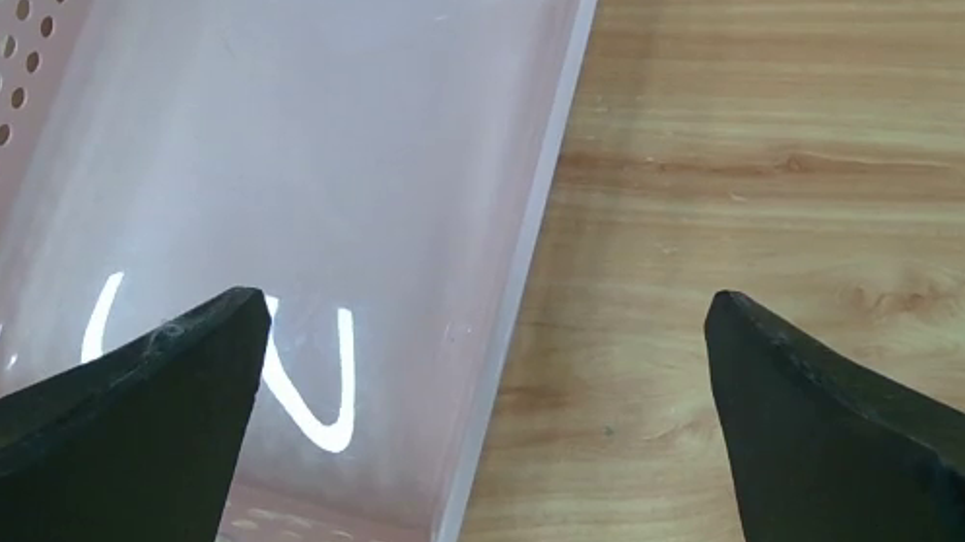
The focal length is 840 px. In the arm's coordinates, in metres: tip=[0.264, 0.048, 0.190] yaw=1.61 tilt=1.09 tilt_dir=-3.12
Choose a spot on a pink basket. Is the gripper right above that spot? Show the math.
Pink basket: pixel (220, 78)
Going straight down, the gripper lands at: (490, 341)
Gap right in the image ≈ -0.111 m
Gap up in the image ≈ 0.109 m
Image right, in the arm's axes = (cos(yaw), sin(yaw)) = (cos(1.61), sin(1.61)) = (-0.039, 0.999)
Image up, in the arm's axes = (-sin(yaw), cos(yaw)) = (-0.999, -0.039)
Move = gap right × image right + gap up × image up = -0.111 × (-0.039, 0.999) + 0.109 × (-0.999, -0.039) = (-0.105, -0.115) m
Target = tip + move = (0.264, 0.048) + (-0.105, -0.115) = (0.159, -0.067) m
Length of the move = √((-0.105)² + (-0.115)²) = 0.156 m
Lined up (within 0.02 m)? 0.156 ≥ 0.02, so no
